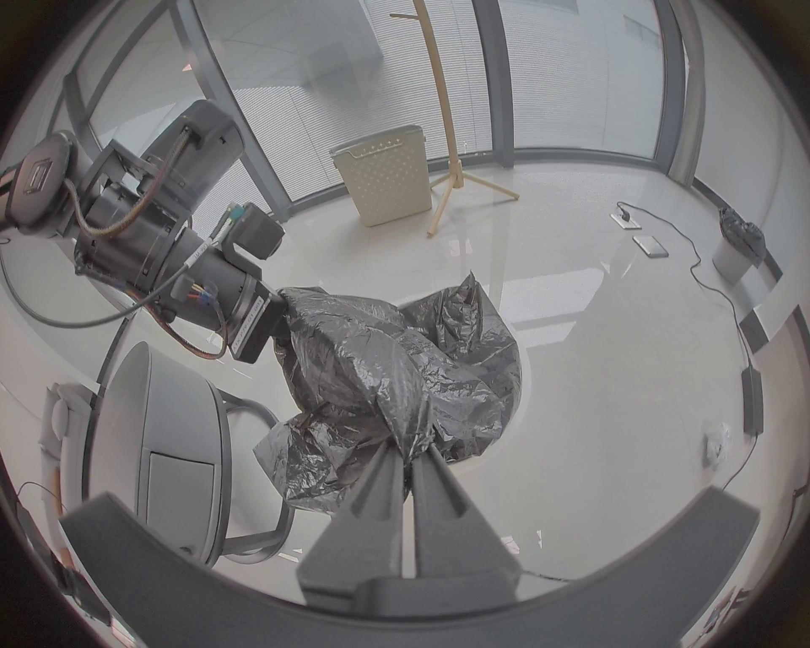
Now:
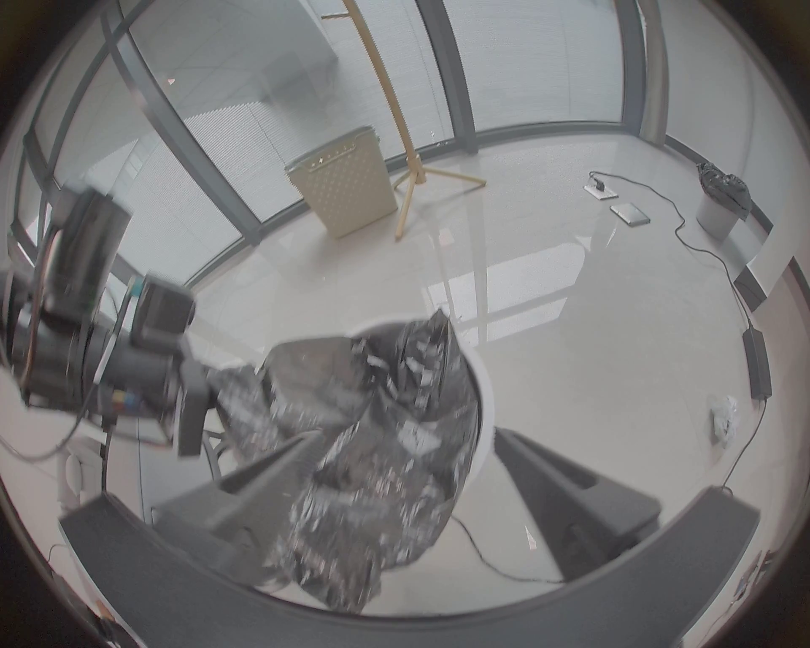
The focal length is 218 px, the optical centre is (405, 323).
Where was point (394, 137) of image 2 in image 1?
[436, 139]
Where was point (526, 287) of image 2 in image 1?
[547, 298]
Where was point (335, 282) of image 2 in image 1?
[363, 267]
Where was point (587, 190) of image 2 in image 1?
[613, 218]
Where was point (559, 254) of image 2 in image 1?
[580, 273]
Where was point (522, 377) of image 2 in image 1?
[536, 378]
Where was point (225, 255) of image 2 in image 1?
hidden
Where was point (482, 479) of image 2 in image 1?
[489, 468]
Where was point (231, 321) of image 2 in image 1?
hidden
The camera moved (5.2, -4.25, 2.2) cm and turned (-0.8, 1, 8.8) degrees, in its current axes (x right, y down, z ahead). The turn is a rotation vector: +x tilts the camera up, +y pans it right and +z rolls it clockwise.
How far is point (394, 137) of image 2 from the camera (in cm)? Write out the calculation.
Same point in image 1: (436, 139)
Lens distortion: too large to triangulate
Estimated depth ≈ 103.0 cm
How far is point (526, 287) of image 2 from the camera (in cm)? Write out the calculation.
Same point in image 1: (547, 298)
Lens distortion: too large to triangulate
Estimated depth ≈ 51.3 cm
